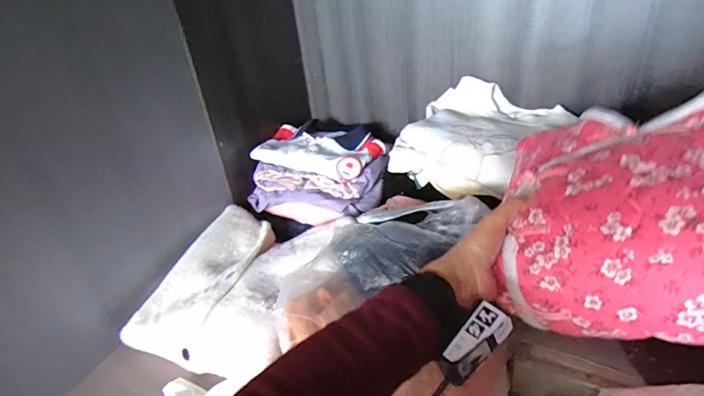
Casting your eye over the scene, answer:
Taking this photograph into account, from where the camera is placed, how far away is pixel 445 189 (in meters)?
0.730

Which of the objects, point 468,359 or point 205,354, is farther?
point 205,354

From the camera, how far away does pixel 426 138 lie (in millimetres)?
734

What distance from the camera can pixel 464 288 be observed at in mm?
392

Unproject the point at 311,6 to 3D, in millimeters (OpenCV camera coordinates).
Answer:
(-89, -419, 908)

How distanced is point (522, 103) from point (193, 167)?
2.061 feet

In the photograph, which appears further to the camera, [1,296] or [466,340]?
[1,296]

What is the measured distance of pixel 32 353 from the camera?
670 millimetres

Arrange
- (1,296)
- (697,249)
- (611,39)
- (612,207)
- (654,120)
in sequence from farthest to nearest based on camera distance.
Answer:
(611,39), (1,296), (654,120), (612,207), (697,249)

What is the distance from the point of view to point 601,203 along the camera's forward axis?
370mm

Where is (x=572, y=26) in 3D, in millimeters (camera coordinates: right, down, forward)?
(374, -292, 702)

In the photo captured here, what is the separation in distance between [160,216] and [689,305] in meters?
0.719

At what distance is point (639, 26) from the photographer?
0.661 m

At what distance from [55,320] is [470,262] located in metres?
0.663

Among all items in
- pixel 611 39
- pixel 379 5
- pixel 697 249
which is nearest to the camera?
pixel 697 249

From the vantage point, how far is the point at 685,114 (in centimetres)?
42.6

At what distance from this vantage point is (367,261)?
1.684 ft

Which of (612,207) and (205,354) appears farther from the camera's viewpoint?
(205,354)

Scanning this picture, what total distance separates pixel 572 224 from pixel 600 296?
66 mm

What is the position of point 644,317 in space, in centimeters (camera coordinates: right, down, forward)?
(24.4, 10.0, 34.5)

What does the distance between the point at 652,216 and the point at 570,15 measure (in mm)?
494

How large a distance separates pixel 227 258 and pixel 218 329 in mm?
151

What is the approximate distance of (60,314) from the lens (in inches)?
26.30
